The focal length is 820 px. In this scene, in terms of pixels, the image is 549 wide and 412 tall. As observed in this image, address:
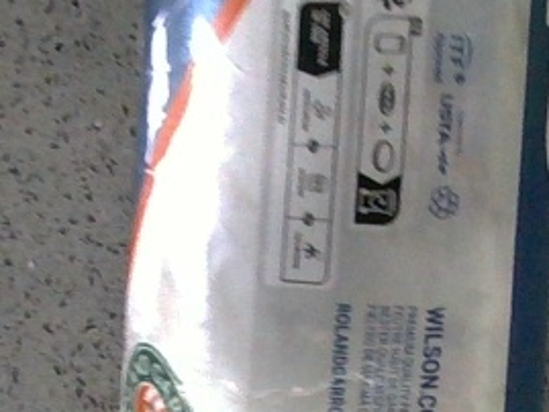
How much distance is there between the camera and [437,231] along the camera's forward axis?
0.11 m

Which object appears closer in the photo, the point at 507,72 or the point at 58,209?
the point at 507,72

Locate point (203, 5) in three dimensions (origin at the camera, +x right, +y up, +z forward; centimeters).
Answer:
(-1.0, 2.9, 11.6)

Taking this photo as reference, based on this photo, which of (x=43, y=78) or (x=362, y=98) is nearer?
(x=362, y=98)

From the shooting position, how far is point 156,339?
12.6cm

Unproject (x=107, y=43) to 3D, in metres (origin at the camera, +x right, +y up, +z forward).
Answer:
(-0.041, 0.040, 0.198)

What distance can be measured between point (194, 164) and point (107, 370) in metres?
0.10

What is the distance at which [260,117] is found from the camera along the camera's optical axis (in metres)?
0.11

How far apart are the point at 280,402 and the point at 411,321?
21 millimetres

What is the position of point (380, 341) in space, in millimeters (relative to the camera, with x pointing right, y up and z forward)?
(14, -19, 113)

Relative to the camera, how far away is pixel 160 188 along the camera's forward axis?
124mm

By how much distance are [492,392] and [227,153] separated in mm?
51

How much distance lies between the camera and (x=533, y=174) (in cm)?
12.1

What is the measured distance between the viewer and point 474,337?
0.12m

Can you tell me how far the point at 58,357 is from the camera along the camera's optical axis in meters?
0.20

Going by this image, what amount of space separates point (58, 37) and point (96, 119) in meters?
0.02

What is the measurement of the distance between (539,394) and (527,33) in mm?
55

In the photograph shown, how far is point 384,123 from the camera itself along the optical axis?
0.11 metres

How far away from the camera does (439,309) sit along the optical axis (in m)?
0.12

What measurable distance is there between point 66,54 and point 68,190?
34mm
